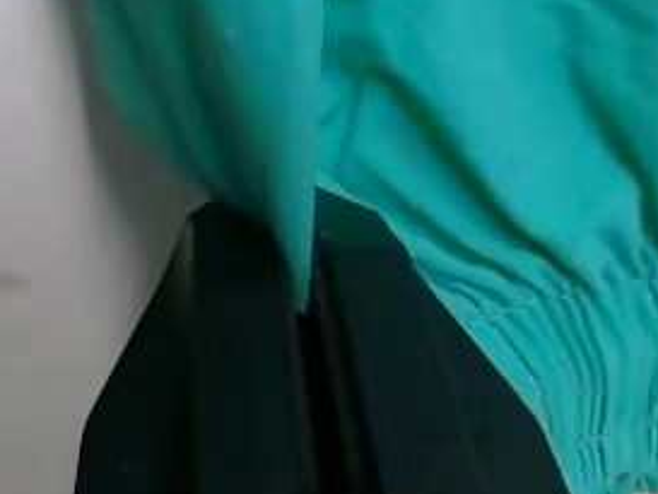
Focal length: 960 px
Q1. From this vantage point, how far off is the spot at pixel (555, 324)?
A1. 11.1 centimeters

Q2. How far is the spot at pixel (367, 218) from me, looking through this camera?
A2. 8.0 centimeters

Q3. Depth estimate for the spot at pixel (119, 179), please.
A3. 11.5 centimeters

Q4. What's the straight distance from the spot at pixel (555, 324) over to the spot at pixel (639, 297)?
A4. 1.1 centimeters

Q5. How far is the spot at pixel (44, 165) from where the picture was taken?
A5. 11.6 centimeters

